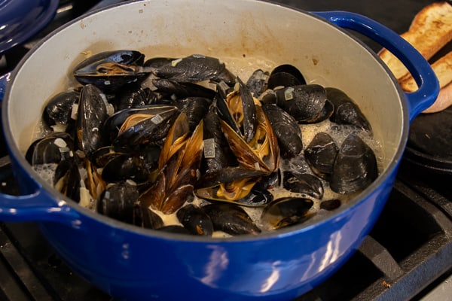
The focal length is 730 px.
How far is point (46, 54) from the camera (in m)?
0.55
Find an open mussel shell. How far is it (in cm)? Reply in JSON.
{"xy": [195, 70], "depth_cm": 58.8}
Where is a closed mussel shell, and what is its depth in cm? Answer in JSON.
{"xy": [353, 166], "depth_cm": 52.1}
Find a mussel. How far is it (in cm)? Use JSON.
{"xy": [176, 168], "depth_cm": 49.6}
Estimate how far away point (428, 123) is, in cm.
64.3
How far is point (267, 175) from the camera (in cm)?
51.1
